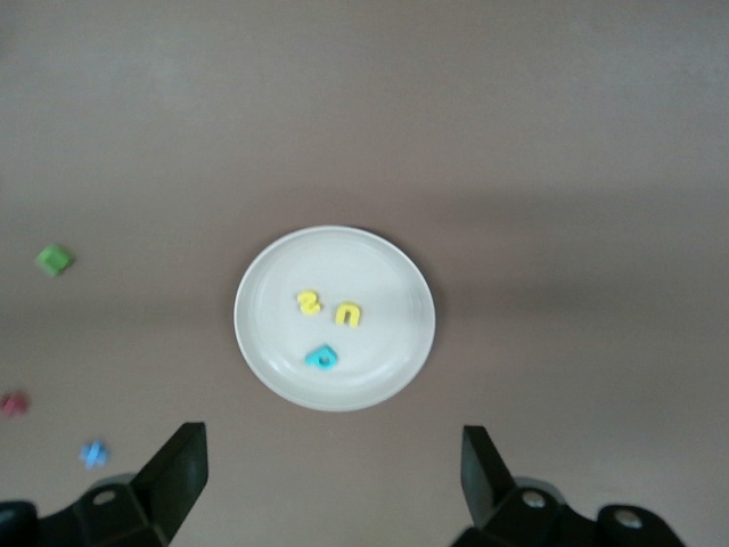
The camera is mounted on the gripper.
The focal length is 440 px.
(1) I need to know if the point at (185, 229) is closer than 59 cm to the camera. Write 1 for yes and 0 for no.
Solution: 1
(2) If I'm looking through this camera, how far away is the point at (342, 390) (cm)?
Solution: 48 cm
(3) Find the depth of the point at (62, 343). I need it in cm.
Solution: 47 cm
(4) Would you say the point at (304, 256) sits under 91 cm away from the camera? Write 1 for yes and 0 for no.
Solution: 1
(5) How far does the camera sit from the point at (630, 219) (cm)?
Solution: 43 cm
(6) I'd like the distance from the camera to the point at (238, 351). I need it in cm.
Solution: 48 cm
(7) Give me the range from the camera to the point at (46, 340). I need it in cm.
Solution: 47 cm
